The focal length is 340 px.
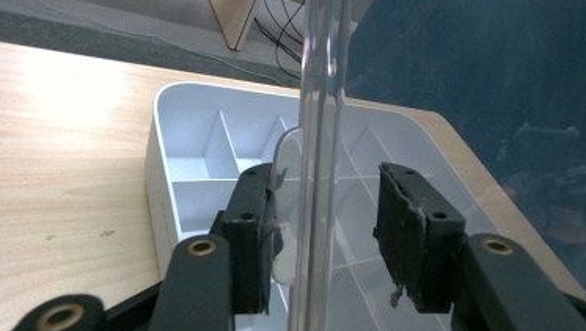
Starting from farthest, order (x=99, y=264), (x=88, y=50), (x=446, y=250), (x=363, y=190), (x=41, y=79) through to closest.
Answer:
1. (x=88, y=50)
2. (x=41, y=79)
3. (x=99, y=264)
4. (x=363, y=190)
5. (x=446, y=250)

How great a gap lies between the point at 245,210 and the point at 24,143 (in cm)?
26.4

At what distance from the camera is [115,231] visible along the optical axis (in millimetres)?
248

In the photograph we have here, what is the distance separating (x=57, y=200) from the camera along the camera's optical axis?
244 millimetres

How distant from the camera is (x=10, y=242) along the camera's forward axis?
0.705 ft

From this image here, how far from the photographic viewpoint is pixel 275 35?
2.013 metres

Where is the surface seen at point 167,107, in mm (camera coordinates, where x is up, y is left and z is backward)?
(45, 96, -263)

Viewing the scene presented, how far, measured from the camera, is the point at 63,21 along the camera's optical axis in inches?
53.63

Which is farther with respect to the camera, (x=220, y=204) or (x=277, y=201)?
(x=220, y=204)

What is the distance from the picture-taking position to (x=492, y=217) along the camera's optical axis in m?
0.187

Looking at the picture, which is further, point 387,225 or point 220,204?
point 220,204

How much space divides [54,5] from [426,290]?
1.781 m

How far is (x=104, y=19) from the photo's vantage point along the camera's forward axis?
147.8 centimetres

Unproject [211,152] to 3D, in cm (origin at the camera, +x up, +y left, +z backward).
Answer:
(1.1, 7.2, -30.5)

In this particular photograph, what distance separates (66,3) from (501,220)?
1772 mm

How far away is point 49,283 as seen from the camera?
0.692 ft

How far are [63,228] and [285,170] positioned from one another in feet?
0.655

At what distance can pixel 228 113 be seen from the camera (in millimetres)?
300

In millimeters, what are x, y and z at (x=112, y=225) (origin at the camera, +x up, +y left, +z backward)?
(-43, 131, -250)

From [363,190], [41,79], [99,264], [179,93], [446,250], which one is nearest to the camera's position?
[446,250]

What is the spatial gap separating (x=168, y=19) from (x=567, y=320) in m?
1.925

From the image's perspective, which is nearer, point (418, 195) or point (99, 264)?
point (418, 195)

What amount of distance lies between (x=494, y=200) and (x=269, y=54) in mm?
1857
